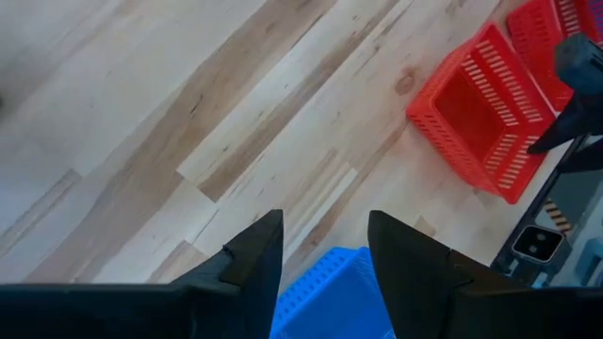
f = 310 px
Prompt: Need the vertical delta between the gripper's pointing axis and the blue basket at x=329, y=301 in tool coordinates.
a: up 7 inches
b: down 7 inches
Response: b

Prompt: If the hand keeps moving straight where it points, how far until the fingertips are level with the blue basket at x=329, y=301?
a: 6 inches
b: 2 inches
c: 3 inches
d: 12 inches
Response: a

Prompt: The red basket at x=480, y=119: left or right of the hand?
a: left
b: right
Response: b

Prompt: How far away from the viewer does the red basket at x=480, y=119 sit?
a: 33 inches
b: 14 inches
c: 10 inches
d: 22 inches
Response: b

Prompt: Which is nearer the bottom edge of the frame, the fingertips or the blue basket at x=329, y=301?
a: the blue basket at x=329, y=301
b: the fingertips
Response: a

